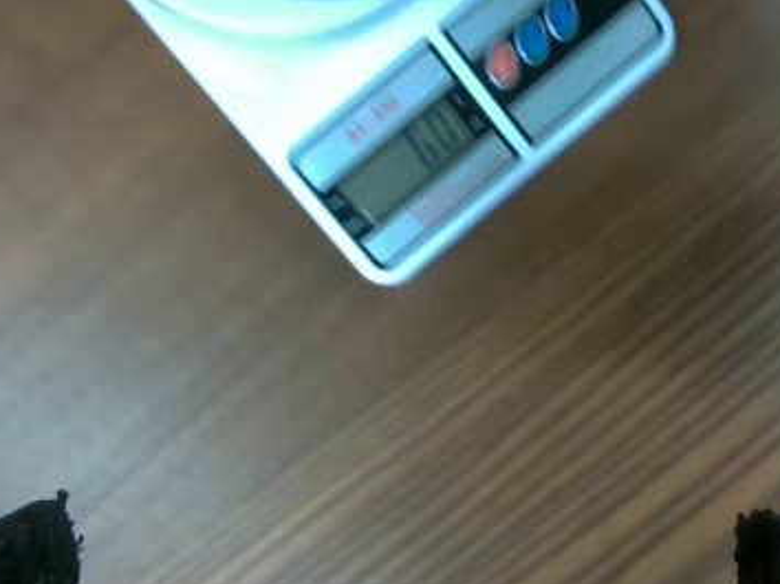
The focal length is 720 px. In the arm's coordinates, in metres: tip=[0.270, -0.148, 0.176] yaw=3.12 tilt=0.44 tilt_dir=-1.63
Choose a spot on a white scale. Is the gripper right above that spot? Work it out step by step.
White scale: pixel (406, 111)
Going straight down, the gripper lands at: (413, 368)
Offset right in the image ≈ -0.004 m
Offset up in the image ≈ 0.097 m
Image right, in the arm's axes = (cos(yaw), sin(yaw)) = (cos(3.12), sin(3.12)) = (-1.000, 0.022)
Image up, in the arm's axes = (-sin(yaw), cos(yaw)) = (-0.022, -1.000)
Move = offset right × image right + offset up × image up = -0.004 × (-1.000, 0.022) + 0.097 × (-0.022, -1.000) = (0.002, -0.097) m
Goal = tip + move = (0.270, -0.148) + (0.002, -0.097) = (0.272, -0.245) m
Length of the move = √(0.002² + (-0.097)²) = 0.097 m
Lined up (within 0.02 m)? 0.097 ≥ 0.02, so no
